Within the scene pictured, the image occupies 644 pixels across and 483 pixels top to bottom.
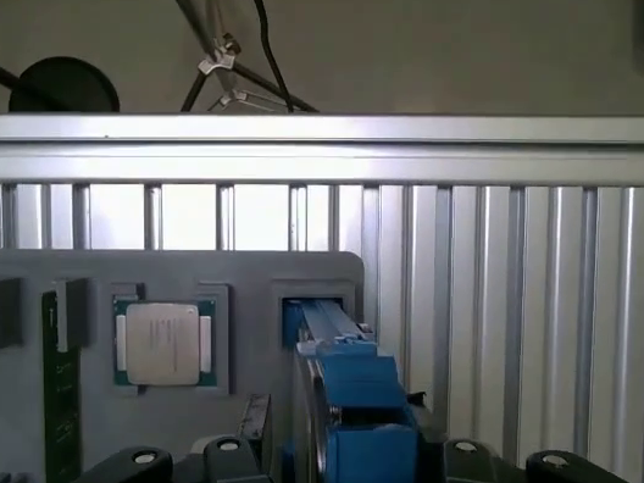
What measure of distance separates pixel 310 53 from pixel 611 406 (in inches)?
37.19

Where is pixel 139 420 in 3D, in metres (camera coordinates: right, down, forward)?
(-0.097, 0.095, 0.248)

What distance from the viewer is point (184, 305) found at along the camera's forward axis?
245mm

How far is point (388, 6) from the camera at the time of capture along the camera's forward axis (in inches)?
42.51

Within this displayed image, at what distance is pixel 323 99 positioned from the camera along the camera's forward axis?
3.460ft

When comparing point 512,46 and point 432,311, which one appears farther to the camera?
point 512,46

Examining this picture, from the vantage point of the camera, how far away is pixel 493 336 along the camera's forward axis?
0.276m

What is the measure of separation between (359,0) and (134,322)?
1.023m

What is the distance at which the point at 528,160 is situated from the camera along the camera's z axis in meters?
0.284

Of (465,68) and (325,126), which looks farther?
(465,68)

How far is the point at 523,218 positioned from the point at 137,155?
0.725ft

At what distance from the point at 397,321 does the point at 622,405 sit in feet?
0.456

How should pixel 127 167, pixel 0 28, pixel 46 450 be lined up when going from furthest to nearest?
1. pixel 0 28
2. pixel 127 167
3. pixel 46 450

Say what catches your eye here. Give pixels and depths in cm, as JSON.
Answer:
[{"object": "disk", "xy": [356, 417], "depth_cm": 12.1}, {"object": "green memory strip", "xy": [59, 392], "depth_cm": 23.4}, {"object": "chip", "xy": [162, 344], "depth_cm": 24.3}]

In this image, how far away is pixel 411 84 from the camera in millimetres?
1073

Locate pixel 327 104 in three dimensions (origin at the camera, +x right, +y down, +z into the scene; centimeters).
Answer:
(1.1, -29.4, 105.5)

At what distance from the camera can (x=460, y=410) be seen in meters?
0.272

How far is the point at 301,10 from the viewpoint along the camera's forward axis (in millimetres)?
1063
